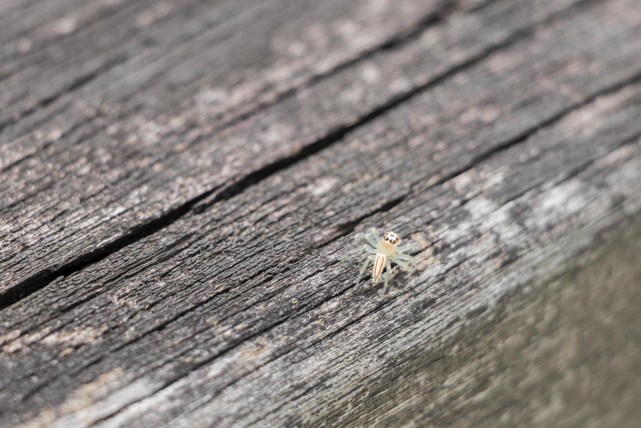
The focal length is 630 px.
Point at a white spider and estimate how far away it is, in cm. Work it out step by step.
Pixel: (384, 255)
Edge pixels: (350, 251), (413, 259)
Size in the image = sqrt((413 - 350)^2 + (259 - 251)^2) = 64 px
Real size: about 1.0 cm
Depth = focal length * real size / size in the image = 630 * 1.0 / 64 = 9.8 cm
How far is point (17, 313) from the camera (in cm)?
9.0
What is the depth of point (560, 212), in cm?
10.0
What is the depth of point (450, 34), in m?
0.117
